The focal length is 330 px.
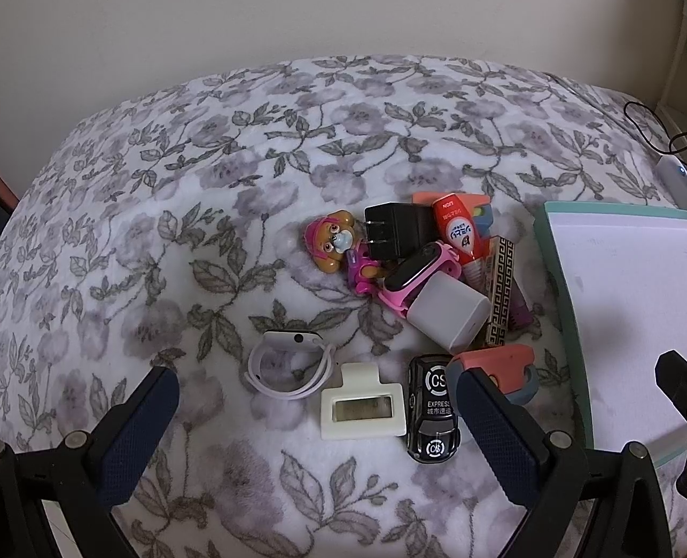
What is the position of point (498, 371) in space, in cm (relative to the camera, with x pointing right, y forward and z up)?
(9.3, 17.6, -5.5)

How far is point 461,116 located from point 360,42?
236 millimetres

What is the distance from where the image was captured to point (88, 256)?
0.306 metres

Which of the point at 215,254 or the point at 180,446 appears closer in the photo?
the point at 180,446

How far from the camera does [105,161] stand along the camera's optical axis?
16.03 inches

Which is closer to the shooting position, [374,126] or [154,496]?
[154,496]

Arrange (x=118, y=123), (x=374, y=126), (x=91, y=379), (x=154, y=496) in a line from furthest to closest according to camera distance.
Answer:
(x=118, y=123)
(x=374, y=126)
(x=91, y=379)
(x=154, y=496)

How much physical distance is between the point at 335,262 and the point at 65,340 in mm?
300

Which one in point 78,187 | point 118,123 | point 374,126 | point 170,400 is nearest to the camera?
point 170,400

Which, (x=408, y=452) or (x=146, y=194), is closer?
(x=408, y=452)

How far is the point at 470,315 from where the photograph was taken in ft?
0.617

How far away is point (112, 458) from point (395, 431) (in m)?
0.149

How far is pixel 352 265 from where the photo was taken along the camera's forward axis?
22.8cm

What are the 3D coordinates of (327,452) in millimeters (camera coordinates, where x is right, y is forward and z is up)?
(-9, 195, -114)

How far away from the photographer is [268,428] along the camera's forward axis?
0.205 meters

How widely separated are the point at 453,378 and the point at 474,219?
0.434ft

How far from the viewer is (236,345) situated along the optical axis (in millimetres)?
237

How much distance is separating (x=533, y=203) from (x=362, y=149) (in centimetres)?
18.0

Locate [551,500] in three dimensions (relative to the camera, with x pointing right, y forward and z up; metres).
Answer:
(0.045, 0.046, -0.046)

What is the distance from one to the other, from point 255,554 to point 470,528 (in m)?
0.144

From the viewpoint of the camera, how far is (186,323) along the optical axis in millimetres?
251

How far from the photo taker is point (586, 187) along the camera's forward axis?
0.272 m

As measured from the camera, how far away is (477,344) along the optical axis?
206 mm
